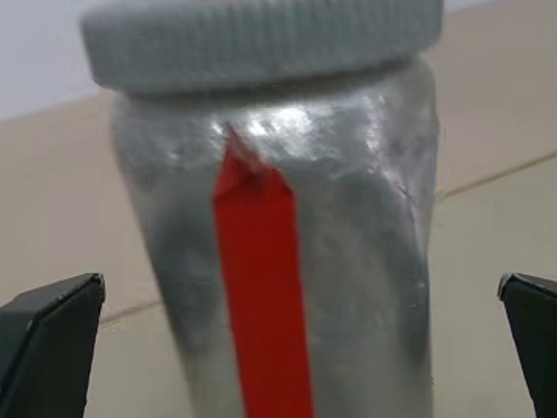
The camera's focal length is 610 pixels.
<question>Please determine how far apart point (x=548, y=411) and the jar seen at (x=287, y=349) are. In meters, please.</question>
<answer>0.040 m</answer>
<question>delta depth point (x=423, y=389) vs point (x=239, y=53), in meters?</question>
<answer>0.034 m</answer>
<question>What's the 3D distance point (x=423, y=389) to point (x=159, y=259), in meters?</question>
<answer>0.051 m</answer>
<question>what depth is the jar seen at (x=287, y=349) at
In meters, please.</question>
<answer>0.079 m</answer>
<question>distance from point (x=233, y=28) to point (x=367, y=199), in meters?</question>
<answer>0.025 m</answer>
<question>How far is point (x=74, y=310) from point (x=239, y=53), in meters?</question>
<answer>0.044 m</answer>
